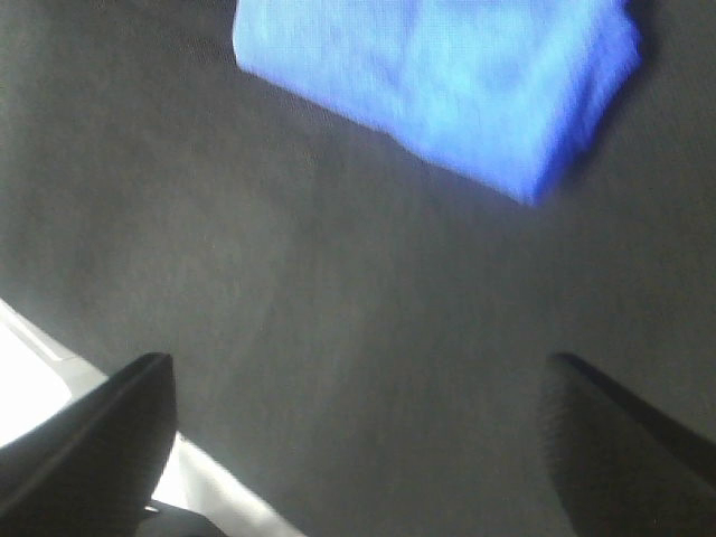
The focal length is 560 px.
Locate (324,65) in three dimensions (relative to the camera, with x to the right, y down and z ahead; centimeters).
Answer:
(-1.5, -8.4, 25.5)

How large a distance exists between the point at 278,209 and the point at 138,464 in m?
0.22

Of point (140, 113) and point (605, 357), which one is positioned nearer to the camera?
point (605, 357)

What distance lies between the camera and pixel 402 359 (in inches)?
11.61

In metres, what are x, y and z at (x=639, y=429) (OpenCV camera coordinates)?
(0.043, 0.027, 0.086)

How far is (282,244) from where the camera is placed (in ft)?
1.04

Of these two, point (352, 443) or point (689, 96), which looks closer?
point (689, 96)

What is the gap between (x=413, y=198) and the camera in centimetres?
27.8

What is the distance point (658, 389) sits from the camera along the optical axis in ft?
0.80

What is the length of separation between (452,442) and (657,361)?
0.347ft

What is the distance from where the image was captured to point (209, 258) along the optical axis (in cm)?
34.2

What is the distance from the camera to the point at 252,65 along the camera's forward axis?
0.910ft

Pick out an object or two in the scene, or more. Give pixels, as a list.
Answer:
- towel [448, 78]

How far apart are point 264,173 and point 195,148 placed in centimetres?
5.1

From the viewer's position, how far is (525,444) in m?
0.27

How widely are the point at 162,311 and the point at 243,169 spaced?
115mm

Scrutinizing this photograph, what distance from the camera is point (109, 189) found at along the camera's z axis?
372 mm

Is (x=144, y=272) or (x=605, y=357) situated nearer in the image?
(x=605, y=357)
